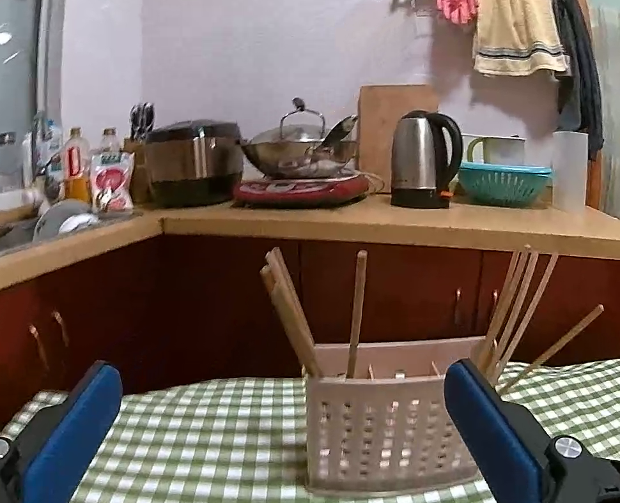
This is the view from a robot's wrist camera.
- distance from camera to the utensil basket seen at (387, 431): 31.8 cm.
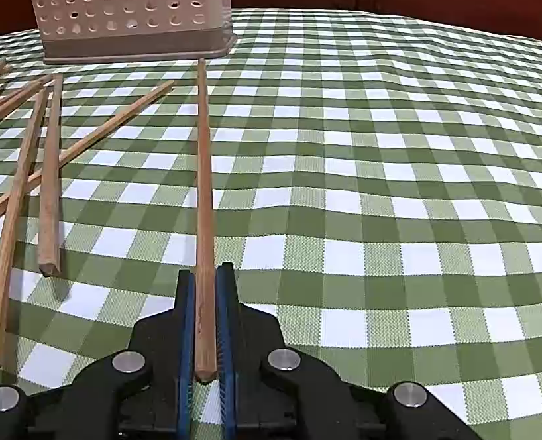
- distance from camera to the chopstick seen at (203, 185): 17.0 cm.
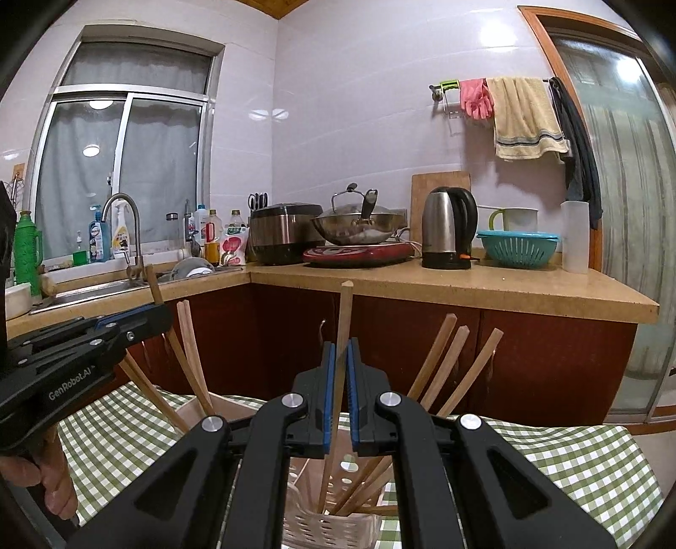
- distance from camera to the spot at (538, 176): 70.8 cm.
